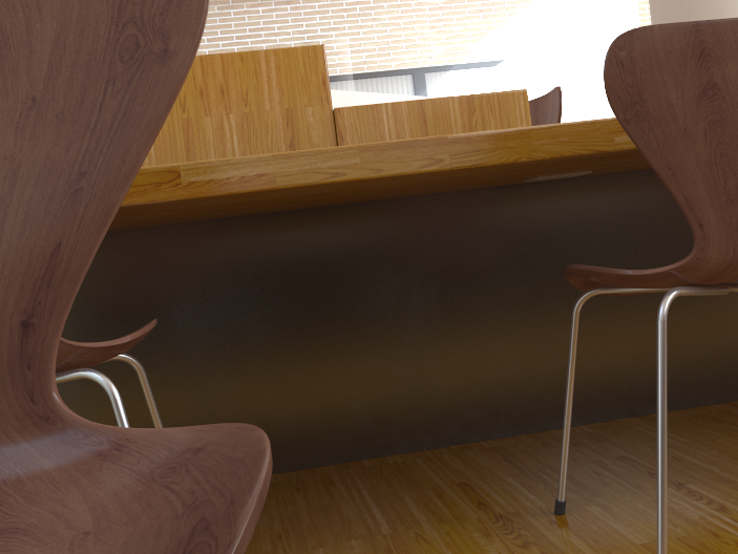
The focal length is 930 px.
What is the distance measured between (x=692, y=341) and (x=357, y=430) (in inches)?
31.4

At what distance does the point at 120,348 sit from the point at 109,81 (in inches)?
26.5

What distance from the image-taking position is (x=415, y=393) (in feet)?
6.69

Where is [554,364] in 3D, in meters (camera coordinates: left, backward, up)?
(-0.42, -2.08, -0.20)

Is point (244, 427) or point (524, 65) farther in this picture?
point (524, 65)

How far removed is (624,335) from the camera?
2107mm

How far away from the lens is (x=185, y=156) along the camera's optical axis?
2.19 metres

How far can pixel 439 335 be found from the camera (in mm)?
2043

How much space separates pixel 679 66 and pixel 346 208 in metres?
0.98

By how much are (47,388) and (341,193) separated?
112 centimetres

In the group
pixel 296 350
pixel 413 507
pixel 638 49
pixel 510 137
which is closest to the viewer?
pixel 638 49

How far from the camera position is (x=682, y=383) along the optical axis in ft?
6.99

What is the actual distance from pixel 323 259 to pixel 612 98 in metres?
0.97

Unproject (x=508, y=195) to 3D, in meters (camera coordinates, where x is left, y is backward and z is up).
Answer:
(-0.31, -2.06, 0.18)

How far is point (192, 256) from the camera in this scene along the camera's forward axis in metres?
1.96

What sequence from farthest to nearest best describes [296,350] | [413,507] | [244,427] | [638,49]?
[296,350] > [413,507] > [638,49] > [244,427]

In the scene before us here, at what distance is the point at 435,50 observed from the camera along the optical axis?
22.5 feet

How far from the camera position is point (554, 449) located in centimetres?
191

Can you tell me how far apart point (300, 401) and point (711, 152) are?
1.11 m

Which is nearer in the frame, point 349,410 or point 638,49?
point 638,49

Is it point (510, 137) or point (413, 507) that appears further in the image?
point (413, 507)

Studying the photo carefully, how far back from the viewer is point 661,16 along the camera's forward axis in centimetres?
260

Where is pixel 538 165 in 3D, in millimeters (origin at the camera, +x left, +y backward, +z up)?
(-261, -1434, 173)
